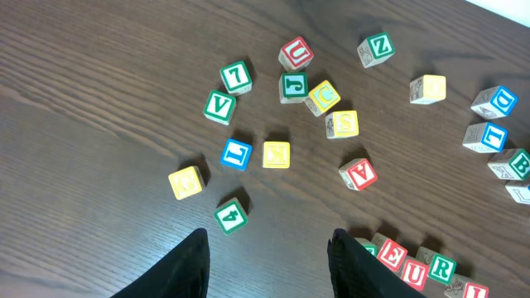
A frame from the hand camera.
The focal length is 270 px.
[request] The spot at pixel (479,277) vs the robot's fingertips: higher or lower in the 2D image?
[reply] In the 2D image, the spot at pixel (479,277) appears lower than the robot's fingertips.
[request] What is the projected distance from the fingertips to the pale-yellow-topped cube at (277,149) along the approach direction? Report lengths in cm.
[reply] Something like 20.9 cm.
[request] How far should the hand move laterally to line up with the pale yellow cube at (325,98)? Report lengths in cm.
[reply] Looks like 6.9 cm to the right.
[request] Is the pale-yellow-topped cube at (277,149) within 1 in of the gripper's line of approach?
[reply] no
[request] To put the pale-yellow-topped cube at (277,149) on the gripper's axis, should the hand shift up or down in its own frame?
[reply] Shift down.
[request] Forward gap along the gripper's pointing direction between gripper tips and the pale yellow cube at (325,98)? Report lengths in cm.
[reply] About 24.4 cm.
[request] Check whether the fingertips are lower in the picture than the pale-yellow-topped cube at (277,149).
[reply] Yes.
